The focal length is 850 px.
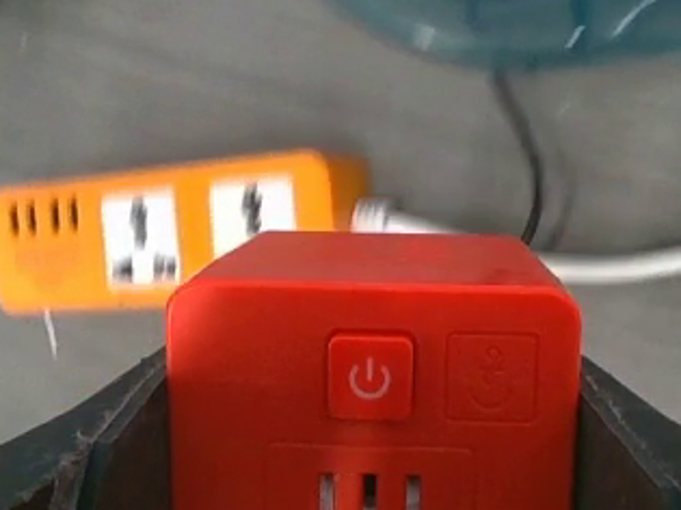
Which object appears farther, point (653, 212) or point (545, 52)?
point (653, 212)

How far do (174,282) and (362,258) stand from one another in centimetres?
18.9

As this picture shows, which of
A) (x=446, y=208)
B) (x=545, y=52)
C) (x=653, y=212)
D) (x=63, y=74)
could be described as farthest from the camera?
(x=63, y=74)

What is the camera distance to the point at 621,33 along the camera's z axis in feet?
0.619

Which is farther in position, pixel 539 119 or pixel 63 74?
pixel 63 74

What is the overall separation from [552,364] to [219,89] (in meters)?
0.249

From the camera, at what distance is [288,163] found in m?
0.289

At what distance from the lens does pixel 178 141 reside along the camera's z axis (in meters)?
0.346

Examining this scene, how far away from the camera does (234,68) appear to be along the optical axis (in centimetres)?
33.2

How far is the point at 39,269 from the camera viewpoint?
34.2 cm

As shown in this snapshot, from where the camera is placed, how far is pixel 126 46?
0.355m

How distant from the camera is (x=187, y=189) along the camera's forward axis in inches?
12.12

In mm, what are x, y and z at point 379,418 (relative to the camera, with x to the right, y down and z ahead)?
(5, 22, 115)

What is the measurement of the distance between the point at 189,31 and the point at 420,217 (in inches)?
4.82

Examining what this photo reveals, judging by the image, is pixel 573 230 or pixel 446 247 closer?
pixel 446 247

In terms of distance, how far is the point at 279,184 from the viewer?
291 mm

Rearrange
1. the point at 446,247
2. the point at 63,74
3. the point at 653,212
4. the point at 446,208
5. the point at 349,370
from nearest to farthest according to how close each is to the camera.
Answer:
1. the point at 349,370
2. the point at 446,247
3. the point at 653,212
4. the point at 446,208
5. the point at 63,74

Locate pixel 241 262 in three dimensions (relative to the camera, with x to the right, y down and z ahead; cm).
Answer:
(-1.5, 0.1, 12.9)

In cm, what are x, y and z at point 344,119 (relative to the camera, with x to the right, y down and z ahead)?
(0.2, -4.9, 31.2)

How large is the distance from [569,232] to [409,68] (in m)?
0.081

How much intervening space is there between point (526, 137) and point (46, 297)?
0.196 metres

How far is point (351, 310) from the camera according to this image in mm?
115

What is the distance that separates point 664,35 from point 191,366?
135mm
